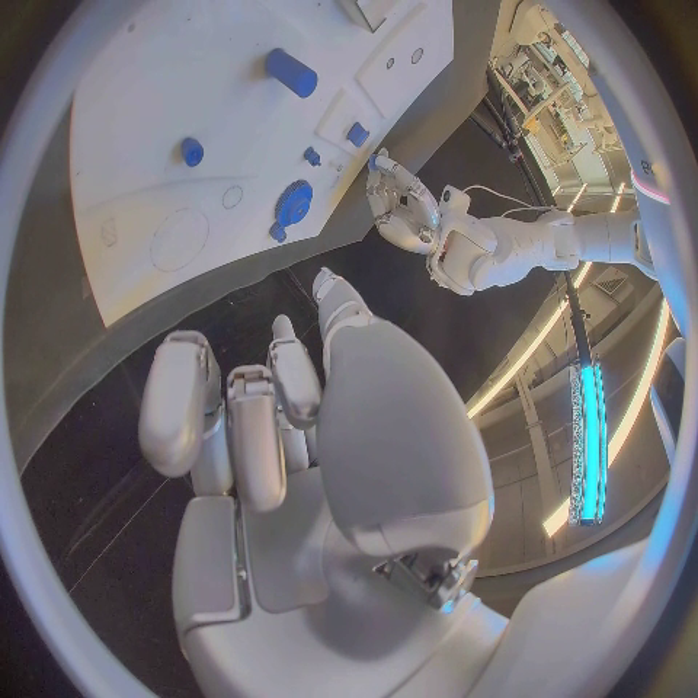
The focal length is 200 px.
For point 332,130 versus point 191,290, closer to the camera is point 332,130.
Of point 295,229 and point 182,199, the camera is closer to point 182,199.
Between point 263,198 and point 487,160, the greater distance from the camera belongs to point 487,160.
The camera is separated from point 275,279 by 952 millimetres.
